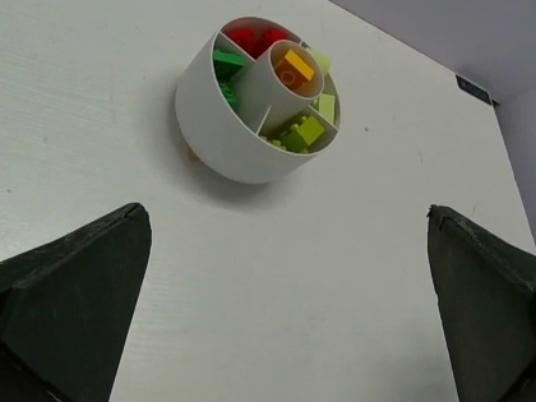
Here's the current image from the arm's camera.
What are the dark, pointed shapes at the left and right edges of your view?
Gripper fingers
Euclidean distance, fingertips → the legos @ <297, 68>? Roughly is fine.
about 327 millimeters
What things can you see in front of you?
Round divided container, colourful toy bricks, white table
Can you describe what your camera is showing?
A round white divided container of colourful toy bricks sits on a white table, with two dark gripper fingers at the sides of the view.
